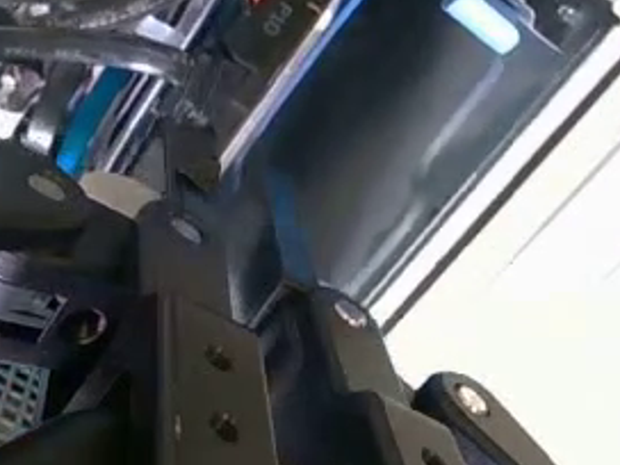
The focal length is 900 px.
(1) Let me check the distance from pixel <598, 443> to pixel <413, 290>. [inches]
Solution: About 11.3 inches.
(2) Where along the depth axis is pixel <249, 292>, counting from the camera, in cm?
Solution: About 13.2 centimeters.
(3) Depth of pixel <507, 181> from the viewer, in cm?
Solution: About 20.1 centimeters.
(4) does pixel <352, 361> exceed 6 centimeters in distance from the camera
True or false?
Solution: True.
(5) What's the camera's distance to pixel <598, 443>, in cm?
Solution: About 45.8 centimeters.
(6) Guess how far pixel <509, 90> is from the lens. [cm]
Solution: About 21.9 centimeters.
